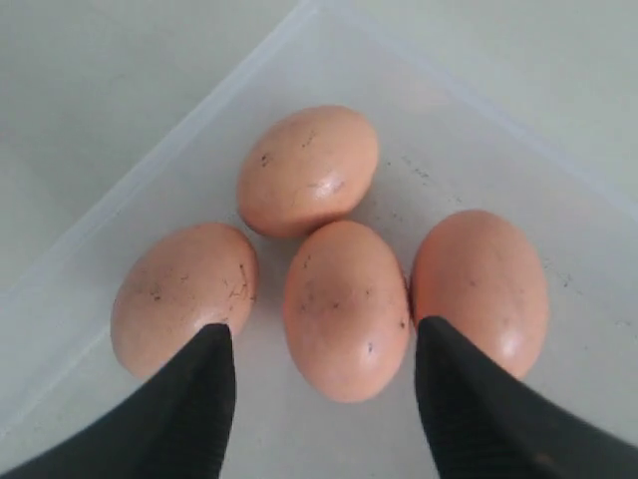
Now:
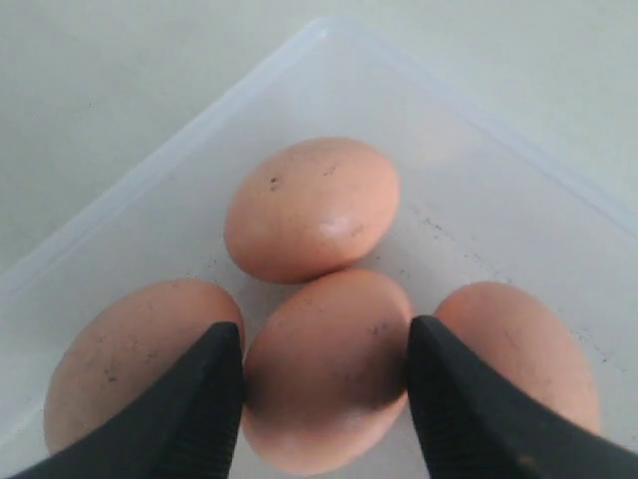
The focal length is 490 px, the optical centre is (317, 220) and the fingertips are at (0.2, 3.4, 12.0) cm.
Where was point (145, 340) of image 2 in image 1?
[179, 269]
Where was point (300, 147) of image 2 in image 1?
[287, 122]
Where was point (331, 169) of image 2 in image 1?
[309, 140]
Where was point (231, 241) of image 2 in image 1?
[240, 207]
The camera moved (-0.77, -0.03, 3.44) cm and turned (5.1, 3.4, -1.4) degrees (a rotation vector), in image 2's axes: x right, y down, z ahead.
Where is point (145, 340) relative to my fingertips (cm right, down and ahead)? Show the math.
In image 1: (179, 269)
Lens distortion: small
With the camera's turn undone = (179, 269) rotated by (-5.1, -3.4, 1.4) degrees = (143, 311)
Parallax in y = 311 - 340 = -29 px
Pixels from centre = 311 - 220 = 91 px
Depth = (focal length * move down - pixels from centre * move ahead) / parallax = (490 * (-0.03) - 91 * 3.44) / (-29) = (-14.7 - 313.04) / (-29) = -327.74 / (-29) = 11.3 cm
Right of the camera = (x - centre x) * depth / focal length = (145 - 317) * 11.3 / 490 = -4.0 cm
Down from the camera = (y - centre y) * depth / focal length = (340 - 220) * 11.3 / 490 = 2.8 cm
Offset = (right, down, depth) - fingertips = (-4.0, 2.8, 11.3) - (0.2, 3.4, 12.0) = (-4.2, -0.6, -0.7) cm
Between the fingers? maybe
